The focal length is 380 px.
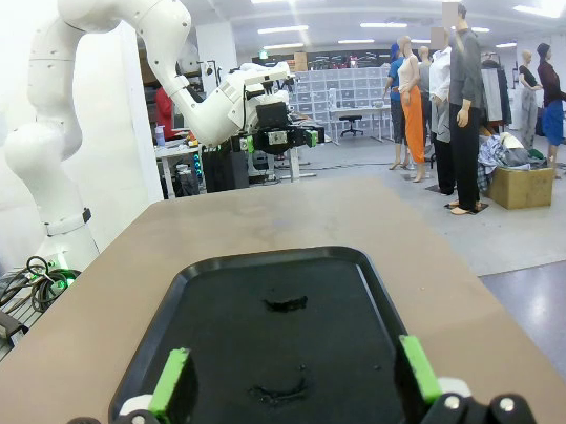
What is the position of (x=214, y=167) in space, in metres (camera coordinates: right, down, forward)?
(-0.539, -0.358, 2.998)

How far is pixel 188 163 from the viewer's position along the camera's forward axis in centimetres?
342.4

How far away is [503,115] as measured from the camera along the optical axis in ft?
12.629

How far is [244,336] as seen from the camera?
361 millimetres

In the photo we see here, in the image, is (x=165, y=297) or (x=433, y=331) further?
(x=165, y=297)

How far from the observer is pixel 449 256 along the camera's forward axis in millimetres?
450

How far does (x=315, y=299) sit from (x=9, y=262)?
7.835ft

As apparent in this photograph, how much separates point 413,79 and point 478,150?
1.312 meters

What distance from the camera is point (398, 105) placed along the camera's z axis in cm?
445.9

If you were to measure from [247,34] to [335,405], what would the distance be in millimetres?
5598

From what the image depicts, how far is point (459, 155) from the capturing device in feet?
9.912

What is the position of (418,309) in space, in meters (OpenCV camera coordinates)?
(0.137, 0.096, 0.361)

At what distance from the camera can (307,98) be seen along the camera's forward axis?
17.899ft

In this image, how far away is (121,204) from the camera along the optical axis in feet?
6.187

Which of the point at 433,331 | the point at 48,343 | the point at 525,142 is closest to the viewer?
the point at 433,331

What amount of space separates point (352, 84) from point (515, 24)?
9.927 ft

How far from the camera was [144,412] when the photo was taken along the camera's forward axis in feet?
0.288

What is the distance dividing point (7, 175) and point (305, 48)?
4.468m

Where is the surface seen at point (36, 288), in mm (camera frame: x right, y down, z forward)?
(-538, 162, 705)

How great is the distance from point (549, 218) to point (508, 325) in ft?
10.069

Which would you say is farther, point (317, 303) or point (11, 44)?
point (11, 44)

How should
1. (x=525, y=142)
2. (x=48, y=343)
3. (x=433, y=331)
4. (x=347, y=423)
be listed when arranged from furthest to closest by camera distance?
(x=525, y=142) → (x=48, y=343) → (x=433, y=331) → (x=347, y=423)

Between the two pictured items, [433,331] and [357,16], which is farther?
[357,16]
